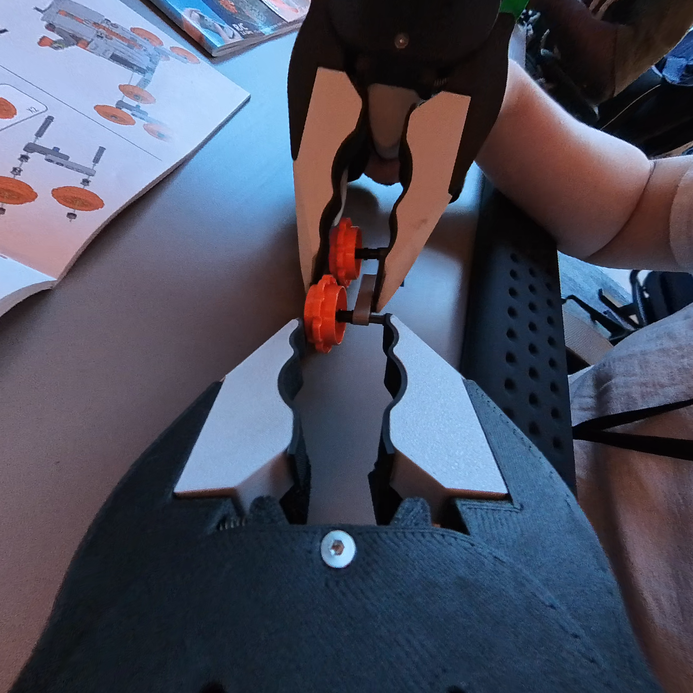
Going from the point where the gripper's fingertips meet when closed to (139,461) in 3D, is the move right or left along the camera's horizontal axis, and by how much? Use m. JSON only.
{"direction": "left", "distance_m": 0.049}

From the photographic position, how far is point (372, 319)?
0.144 m

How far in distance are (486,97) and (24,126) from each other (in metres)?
0.205

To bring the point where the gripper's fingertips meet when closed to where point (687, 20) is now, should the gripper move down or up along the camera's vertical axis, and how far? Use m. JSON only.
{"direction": "up", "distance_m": 0.711}

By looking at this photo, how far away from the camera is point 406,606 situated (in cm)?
4.4

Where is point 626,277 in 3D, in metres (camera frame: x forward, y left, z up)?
(2.439, -2.351, 0.577)

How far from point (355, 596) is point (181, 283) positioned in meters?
0.145

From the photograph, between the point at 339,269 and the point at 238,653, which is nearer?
the point at 238,653

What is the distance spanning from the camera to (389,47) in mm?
125

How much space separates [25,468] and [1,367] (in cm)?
3.7

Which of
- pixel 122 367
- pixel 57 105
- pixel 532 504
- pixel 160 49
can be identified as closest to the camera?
pixel 532 504

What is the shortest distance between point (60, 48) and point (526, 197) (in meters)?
0.347

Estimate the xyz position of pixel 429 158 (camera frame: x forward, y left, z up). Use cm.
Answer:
(13.2, -3.8, 8.5)

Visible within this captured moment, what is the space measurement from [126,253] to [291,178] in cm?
11.6

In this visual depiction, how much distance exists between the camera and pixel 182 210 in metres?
0.156

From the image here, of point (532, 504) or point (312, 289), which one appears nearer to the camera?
point (532, 504)

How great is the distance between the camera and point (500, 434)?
2.96 inches

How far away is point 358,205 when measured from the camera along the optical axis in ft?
0.726

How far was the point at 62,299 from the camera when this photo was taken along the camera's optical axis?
0.119 m

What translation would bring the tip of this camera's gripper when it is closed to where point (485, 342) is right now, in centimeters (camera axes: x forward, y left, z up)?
(5.4, -9.9, -1.1)

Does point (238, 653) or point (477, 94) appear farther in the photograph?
point (477, 94)

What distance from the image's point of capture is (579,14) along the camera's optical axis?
0.701 metres

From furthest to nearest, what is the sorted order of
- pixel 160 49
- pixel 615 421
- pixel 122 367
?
pixel 615 421, pixel 160 49, pixel 122 367

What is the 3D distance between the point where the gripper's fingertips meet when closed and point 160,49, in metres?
0.212

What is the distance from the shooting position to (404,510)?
0.193ft

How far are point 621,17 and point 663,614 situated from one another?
45.81 inches

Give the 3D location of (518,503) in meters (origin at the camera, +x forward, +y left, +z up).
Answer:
(0.060, -0.036, -0.033)
